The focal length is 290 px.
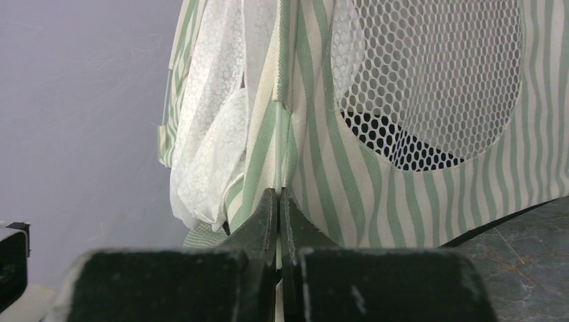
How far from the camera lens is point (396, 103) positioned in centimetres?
22.0

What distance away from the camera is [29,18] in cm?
42.4

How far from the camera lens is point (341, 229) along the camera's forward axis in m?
0.199

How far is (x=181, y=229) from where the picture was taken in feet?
2.035

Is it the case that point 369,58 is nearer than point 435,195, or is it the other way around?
point 369,58

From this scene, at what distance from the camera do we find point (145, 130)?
1.820ft

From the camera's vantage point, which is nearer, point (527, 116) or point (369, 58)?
point (369, 58)

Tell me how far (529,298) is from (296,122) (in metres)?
0.320

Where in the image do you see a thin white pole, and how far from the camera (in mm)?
[276,161], 151 mm

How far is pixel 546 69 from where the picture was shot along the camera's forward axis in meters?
0.282

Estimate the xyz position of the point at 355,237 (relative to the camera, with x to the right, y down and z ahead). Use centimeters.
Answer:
(5.1, 5.4, 20.5)

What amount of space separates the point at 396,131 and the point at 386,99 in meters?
0.026

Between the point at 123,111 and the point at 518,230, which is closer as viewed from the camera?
the point at 518,230

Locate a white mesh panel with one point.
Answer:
[429,74]

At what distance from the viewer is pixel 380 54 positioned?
21.2 cm

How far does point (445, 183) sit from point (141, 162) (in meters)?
0.514

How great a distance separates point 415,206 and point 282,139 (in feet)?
0.464

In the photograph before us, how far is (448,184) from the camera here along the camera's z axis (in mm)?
247

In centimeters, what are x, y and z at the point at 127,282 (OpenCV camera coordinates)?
(-1.7, 1.3, 3.2)
